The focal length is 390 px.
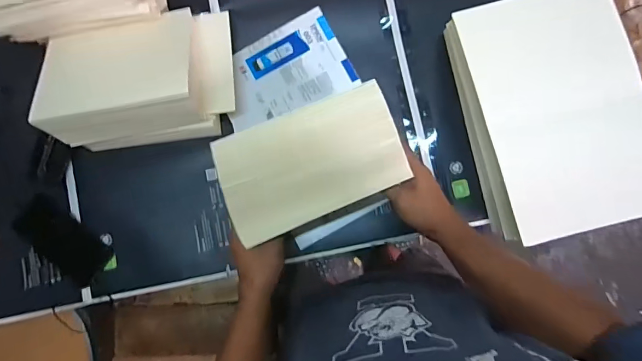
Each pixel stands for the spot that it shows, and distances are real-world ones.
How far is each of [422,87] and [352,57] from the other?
4.89 inches

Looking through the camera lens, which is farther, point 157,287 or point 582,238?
point 582,238

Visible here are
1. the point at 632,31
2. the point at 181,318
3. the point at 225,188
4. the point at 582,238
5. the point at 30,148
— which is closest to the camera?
the point at 225,188

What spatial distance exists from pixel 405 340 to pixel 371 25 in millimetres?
481

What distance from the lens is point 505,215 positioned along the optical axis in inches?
21.28

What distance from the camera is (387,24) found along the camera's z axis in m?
0.628

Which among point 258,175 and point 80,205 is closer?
point 258,175

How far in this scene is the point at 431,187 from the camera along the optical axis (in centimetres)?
48.2

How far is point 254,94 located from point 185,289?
410 mm

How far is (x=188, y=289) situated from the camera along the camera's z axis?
76.4cm

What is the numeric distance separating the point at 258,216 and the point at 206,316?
16.00 inches

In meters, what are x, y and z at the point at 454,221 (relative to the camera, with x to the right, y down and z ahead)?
(0.158, 0.048, 0.472)

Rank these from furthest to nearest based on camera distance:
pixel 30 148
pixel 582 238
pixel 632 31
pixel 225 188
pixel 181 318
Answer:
pixel 582 238
pixel 632 31
pixel 181 318
pixel 30 148
pixel 225 188

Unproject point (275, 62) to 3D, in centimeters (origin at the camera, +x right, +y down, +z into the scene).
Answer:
(-7.5, -19.2, 62.4)

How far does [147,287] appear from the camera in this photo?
0.628m

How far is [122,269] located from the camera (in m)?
0.624

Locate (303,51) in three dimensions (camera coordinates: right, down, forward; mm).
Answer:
(-30, -211, 626)

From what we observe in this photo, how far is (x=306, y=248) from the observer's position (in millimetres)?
618

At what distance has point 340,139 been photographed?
1.543ft

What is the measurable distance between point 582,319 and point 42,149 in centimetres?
76.9

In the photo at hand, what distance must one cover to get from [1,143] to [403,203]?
638 mm

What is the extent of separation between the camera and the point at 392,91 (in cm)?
62.7

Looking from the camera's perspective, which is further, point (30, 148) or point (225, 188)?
point (30, 148)
